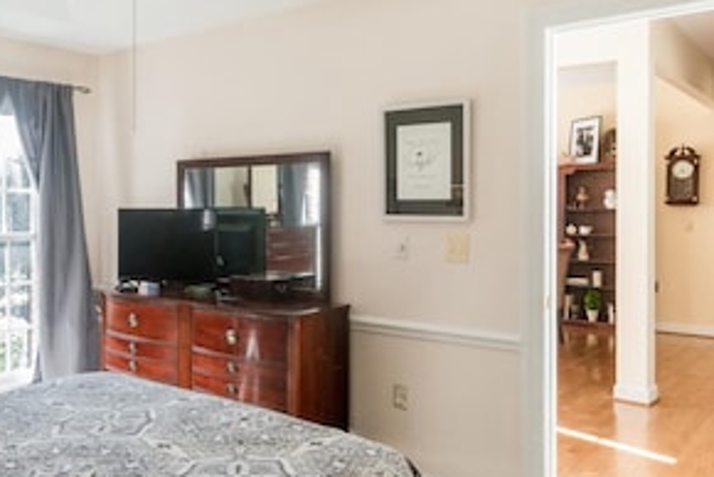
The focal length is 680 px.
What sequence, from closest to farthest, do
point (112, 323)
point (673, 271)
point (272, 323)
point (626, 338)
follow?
1. point (272, 323)
2. point (112, 323)
3. point (626, 338)
4. point (673, 271)

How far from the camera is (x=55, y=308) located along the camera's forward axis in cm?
442

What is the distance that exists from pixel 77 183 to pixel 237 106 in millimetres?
1343

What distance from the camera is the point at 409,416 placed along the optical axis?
3549mm

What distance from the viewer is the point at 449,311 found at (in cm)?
342

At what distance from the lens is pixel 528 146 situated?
10.3ft

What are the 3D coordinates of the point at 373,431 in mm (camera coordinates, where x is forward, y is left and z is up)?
(3666, -49, -997)

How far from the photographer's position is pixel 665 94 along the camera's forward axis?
25.5ft

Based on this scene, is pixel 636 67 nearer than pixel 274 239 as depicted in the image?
No

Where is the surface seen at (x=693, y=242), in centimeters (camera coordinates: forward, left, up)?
(793, -344, -1)

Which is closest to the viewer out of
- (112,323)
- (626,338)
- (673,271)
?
(112,323)

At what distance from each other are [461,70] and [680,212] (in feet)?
18.1

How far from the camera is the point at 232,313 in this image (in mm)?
3520

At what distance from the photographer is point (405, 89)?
3496 mm

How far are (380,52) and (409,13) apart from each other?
24 centimetres

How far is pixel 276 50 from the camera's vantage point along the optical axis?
12.9ft

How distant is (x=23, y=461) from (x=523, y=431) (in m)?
2.16

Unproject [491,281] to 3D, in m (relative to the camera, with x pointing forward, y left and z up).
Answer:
(3.30, -0.58, -0.19)

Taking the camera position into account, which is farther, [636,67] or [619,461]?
[636,67]

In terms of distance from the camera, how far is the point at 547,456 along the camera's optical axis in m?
3.20

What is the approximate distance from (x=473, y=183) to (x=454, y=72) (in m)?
0.54

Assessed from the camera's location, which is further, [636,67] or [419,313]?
[636,67]

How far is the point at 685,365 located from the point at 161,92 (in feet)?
16.4
